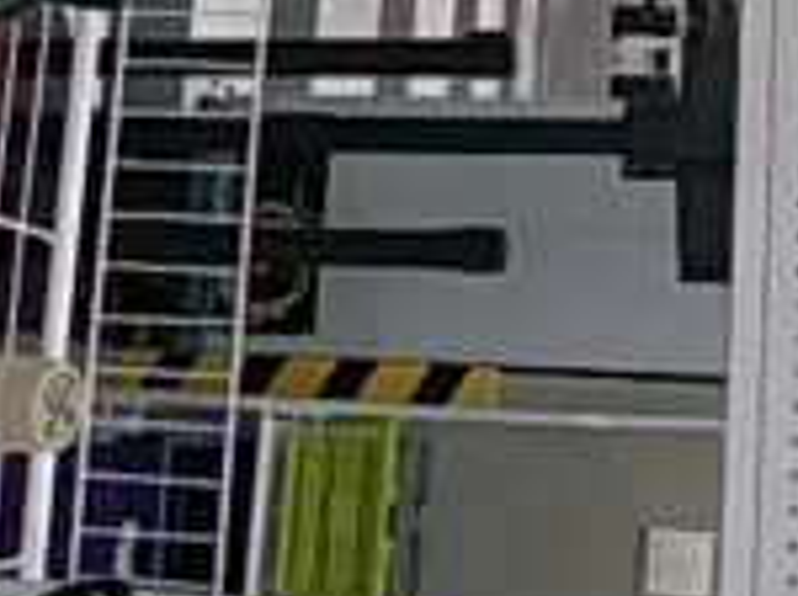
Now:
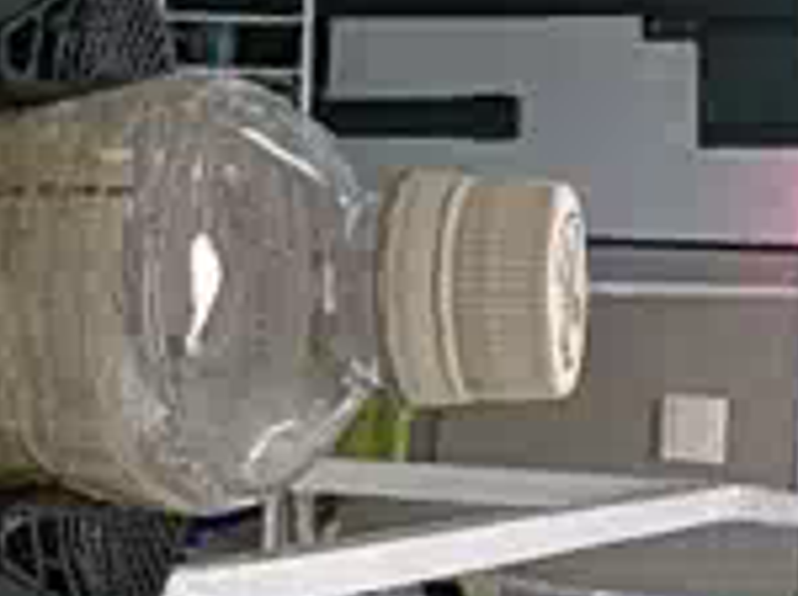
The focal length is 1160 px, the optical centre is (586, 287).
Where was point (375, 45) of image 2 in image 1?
[366, 178]
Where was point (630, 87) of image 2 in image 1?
[613, 223]
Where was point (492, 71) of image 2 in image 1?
[480, 205]
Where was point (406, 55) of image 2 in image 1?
[397, 189]
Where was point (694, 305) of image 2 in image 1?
[681, 438]
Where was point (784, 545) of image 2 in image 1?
out of view
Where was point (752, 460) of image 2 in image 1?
out of view
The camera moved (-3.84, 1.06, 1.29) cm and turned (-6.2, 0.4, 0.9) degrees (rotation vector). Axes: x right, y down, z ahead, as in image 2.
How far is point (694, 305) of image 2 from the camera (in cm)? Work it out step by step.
Match in image 1: (681, 438)
Lens distortion: small
Corrected for the turn = (681, 438) rotated by (6.2, -0.4, -0.9) degrees = (673, 310)
Disparity in x = 673 - 694 = -21 px
Pixels from centre = 673 - 586 = 87 px
Depth = (focal length × move right - pixels from centre × move ahead) / disparity = (1160 × (-3.84) - 87 × 1.29) / (-21) = (-4454.4 - 112.23) / (-21) = -4566.63 / (-21) = 217.5 cm
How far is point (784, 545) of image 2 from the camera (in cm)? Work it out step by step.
Match in image 1: out of view, so can't triangulate
Depth by eye ≈ 213.2 cm
